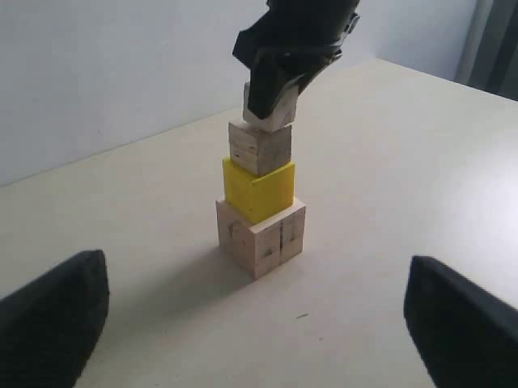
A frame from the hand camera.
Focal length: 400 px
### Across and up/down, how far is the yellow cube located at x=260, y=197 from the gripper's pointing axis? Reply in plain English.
Aligning the claw with the yellow cube located at x=260, y=197 in the end effector's frame takes 0.002 metres right and 0.103 metres down.

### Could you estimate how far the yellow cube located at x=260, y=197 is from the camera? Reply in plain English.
In camera coordinates, the yellow cube located at x=260, y=197 has a depth of 0.435 metres.

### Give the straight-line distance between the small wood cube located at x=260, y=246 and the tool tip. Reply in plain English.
The gap between the jaw tips and the small wood cube located at x=260, y=246 is about 0.342 metres.

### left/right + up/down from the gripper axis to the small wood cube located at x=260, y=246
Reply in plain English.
The in-plane displacement from the gripper axis to the small wood cube located at x=260, y=246 amounts to 0.002 metres right and 0.165 metres down.

